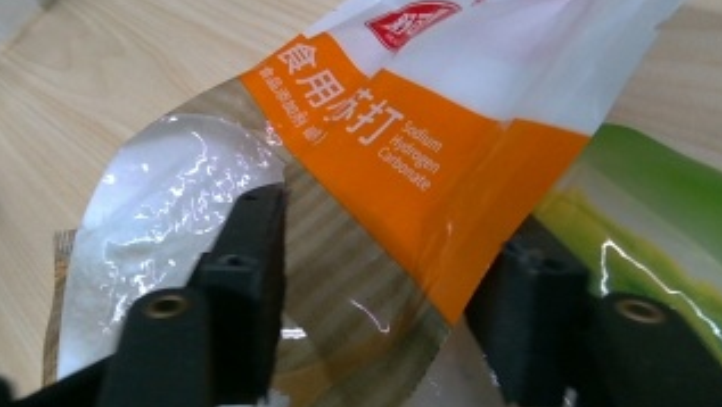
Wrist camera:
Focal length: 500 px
> What's the 3D distance the point at (274, 103) to the point at (19, 119)? I need it in inches.
Approximately 6.8 in.
> what is distance between the point at (511, 287) and the point at (356, 155)
I need it in inches.
Approximately 2.5 in.
> the point at (48, 128) or the point at (274, 103) nearer to camera
The point at (274, 103).
> Give me the range from the camera to the point at (511, 287). I need it in inches.
Approximately 3.0 in.
> How far off is the point at (19, 119) from whoever took this picture? I need it in inches.
Approximately 9.6 in.
> What's the camera depth reading for the point at (10, 248)? I need it in inches.
Approximately 8.2 in.
